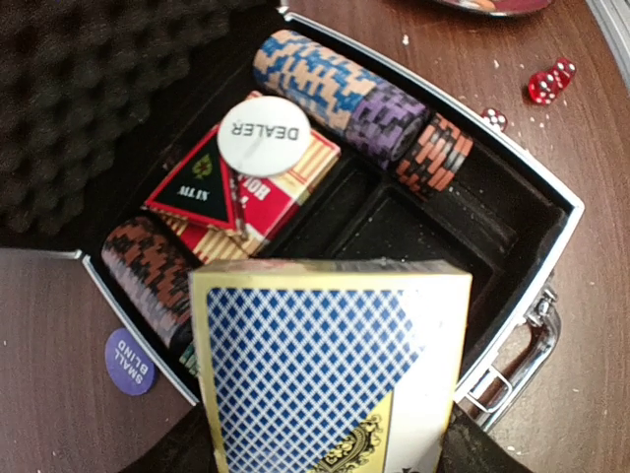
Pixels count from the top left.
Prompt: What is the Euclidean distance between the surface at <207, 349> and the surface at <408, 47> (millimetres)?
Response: 217 millimetres

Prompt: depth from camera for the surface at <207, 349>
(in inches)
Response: 2.7 inches

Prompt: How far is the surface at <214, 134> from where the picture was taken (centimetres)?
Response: 16.2 centimetres

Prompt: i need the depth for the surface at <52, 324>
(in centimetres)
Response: 20.8 centimetres

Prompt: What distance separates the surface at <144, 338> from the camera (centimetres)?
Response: 15.7 centimetres

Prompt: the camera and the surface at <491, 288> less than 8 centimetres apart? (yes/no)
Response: no

